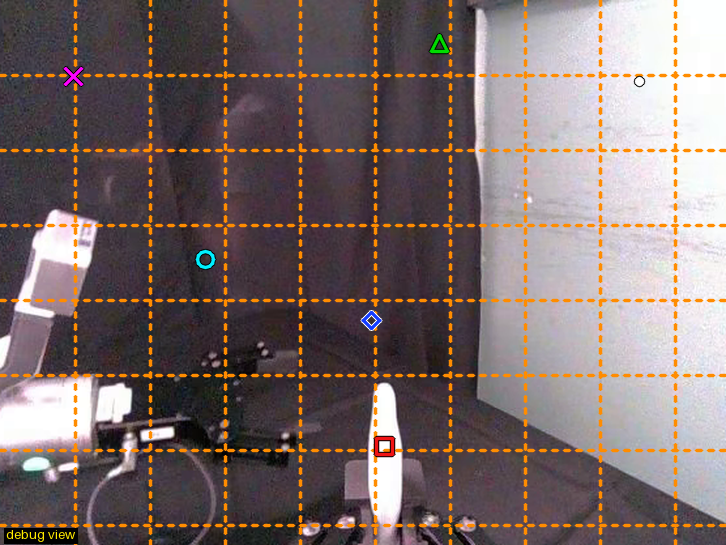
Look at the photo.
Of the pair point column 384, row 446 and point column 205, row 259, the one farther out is point column 205, row 259.
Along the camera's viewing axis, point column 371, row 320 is ninety-three centimetres out.
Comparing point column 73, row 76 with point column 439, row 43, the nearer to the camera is point column 73, row 76.
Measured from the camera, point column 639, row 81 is sixty-seven centimetres away.
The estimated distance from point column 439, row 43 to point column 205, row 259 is fifty centimetres.
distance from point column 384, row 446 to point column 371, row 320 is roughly seventy-nine centimetres
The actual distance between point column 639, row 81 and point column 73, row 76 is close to seventy-two centimetres.
